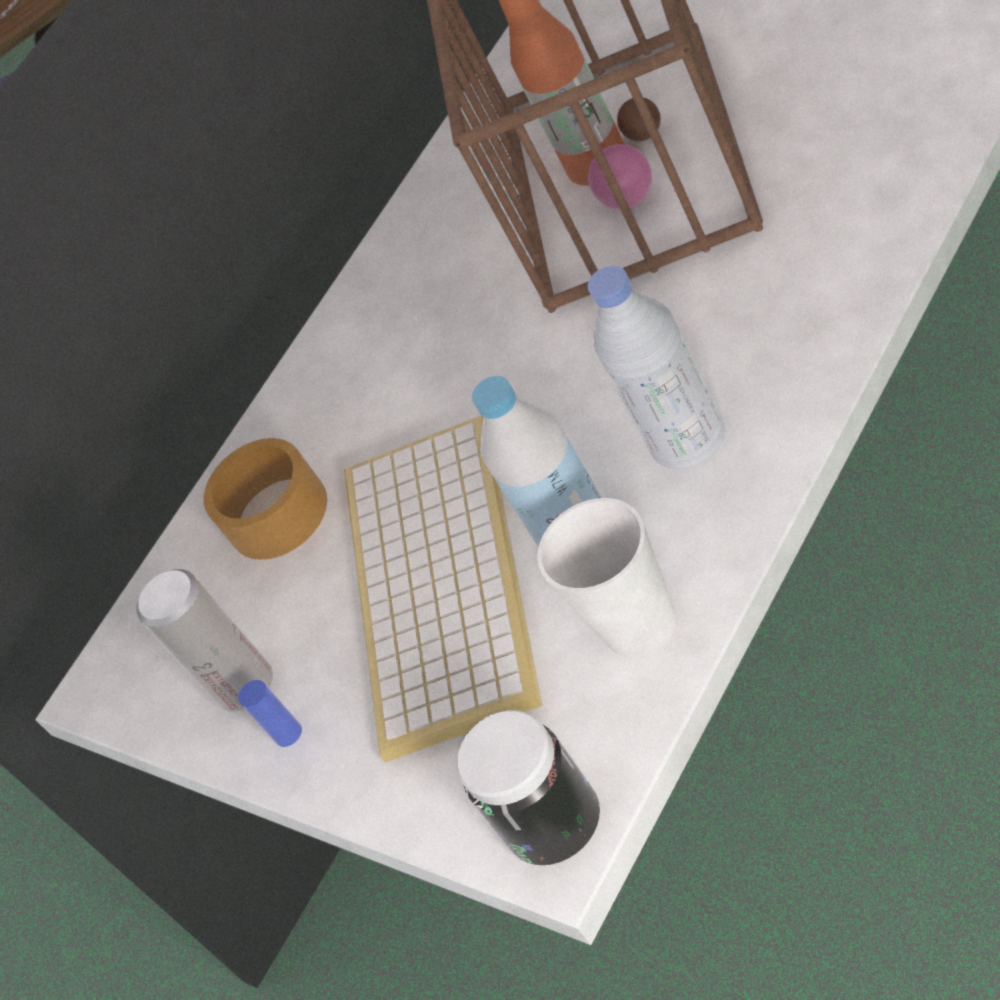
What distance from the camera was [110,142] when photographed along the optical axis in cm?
186.1

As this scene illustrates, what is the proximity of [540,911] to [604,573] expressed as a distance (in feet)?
0.85

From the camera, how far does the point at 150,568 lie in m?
1.79

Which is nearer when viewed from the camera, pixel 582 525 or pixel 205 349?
pixel 582 525

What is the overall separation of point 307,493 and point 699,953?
69.4cm

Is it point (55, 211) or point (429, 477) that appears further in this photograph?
point (55, 211)

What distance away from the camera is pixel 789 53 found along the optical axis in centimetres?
187.4

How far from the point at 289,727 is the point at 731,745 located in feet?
2.47

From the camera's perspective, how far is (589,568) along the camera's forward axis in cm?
153.1

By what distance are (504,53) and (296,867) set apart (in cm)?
91.5

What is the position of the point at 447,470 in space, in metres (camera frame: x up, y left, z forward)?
(0.024, 0.043, 1.699)

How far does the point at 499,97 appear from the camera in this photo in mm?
1965

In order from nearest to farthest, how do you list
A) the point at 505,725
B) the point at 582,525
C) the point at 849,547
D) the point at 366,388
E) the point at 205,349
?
the point at 505,725, the point at 582,525, the point at 366,388, the point at 205,349, the point at 849,547

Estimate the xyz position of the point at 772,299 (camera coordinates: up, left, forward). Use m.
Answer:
(0.166, -0.225, 1.697)

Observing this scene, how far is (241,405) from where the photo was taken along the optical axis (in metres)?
2.07

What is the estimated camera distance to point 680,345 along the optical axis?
1.55m

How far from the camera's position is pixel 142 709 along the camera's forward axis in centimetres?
169.4
